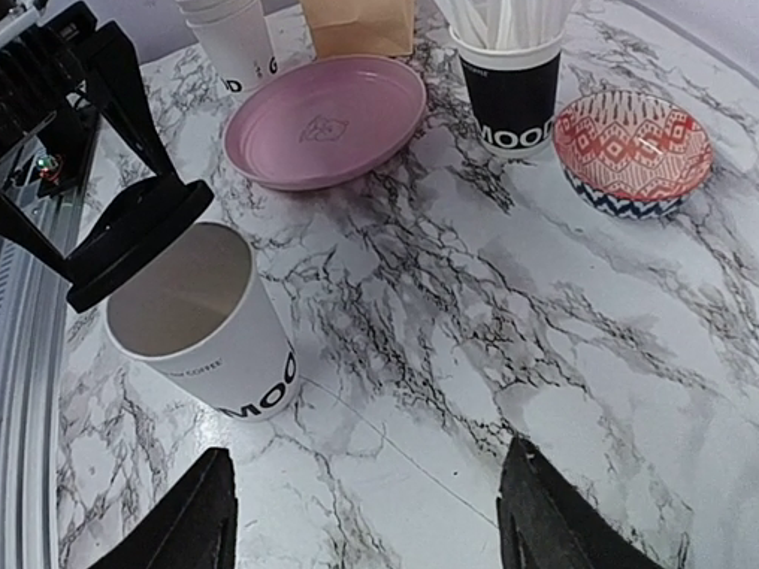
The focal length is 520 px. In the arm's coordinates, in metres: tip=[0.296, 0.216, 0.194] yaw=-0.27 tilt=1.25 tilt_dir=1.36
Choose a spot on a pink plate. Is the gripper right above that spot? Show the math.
Pink plate: at (336, 115)
Where the gripper would land: (437, 564)
Offset right in the picture ≈ -0.058 m
Offset up in the picture ≈ 0.396 m
Picture right, in the arm's axes = (cos(yaw), sin(yaw)) = (cos(-0.27), sin(-0.27)) = (0.964, -0.267)
Picture up, in the arm's axes = (-sin(yaw), cos(yaw)) = (0.267, 0.964)
Move = offset right × picture right + offset up × picture up = -0.058 × (0.964, -0.267) + 0.396 × (0.267, 0.964) = (0.050, 0.397) m
New position = tip + move = (0.296, 0.216) + (0.050, 0.397) = (0.346, 0.613) m
Distance to move = √(0.050² + 0.397²) = 0.400 m
Lined up (within 0.02 m)? 0.400 ≥ 0.02, so no
